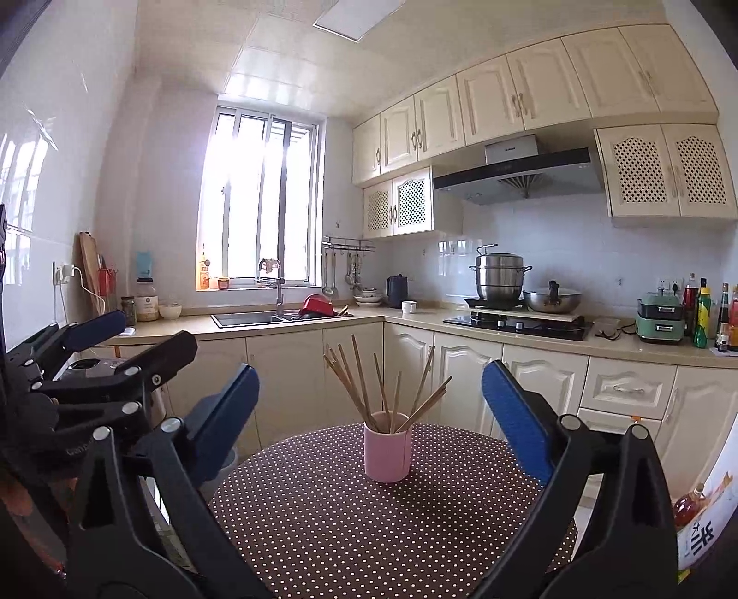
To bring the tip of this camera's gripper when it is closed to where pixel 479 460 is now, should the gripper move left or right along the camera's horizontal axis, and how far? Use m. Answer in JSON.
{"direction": "right", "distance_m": 0.223}

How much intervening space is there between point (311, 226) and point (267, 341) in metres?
1.19

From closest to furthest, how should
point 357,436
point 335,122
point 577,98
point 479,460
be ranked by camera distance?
point 479,460 < point 357,436 < point 577,98 < point 335,122

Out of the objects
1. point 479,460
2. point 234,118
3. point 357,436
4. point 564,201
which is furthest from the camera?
point 234,118

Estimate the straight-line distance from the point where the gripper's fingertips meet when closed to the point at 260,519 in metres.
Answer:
0.41

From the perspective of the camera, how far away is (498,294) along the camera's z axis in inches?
55.60

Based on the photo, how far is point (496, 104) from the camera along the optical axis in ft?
4.07

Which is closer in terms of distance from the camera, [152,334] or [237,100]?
[152,334]

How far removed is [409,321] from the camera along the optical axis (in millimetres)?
1696

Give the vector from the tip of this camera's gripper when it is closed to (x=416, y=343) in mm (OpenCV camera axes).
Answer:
(275, 284, 1568)

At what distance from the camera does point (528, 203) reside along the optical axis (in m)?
1.59

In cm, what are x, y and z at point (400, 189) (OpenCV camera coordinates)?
(22.2, -75.6, 205.2)

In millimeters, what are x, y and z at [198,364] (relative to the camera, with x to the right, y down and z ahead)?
(-823, 358, 1158)

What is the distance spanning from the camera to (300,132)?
84.33 inches

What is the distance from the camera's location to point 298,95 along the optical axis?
173.0cm

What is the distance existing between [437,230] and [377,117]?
1.11 metres

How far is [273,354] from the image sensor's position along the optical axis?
1413mm

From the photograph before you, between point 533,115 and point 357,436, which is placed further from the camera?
point 533,115

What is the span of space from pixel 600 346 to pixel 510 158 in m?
1.03

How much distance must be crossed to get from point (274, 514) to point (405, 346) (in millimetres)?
1486

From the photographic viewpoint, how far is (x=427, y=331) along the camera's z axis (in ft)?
5.33

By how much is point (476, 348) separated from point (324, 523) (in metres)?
1.19

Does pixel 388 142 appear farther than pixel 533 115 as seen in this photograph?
Yes

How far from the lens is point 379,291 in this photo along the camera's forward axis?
255.4 centimetres

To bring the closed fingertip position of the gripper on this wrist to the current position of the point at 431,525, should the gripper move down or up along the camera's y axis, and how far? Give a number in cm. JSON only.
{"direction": "down", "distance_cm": 32.9}

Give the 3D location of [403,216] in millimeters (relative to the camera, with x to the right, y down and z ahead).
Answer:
(240, -542, 2044)

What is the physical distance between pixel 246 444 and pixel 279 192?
1799mm
